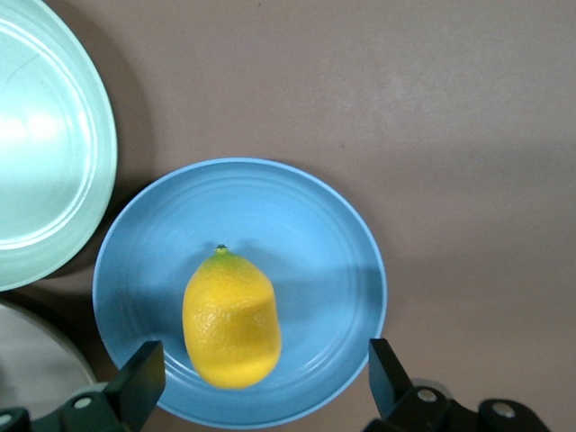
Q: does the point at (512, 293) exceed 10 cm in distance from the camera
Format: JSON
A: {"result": true}
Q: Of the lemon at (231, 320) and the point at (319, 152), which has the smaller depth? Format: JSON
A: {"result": "lemon at (231, 320)"}
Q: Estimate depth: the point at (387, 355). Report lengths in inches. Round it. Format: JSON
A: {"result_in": 5}
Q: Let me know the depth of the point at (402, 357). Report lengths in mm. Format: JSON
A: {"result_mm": 275}
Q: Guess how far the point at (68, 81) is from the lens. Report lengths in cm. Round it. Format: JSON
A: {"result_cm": 21}
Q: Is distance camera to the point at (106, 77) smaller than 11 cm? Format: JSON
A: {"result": false}
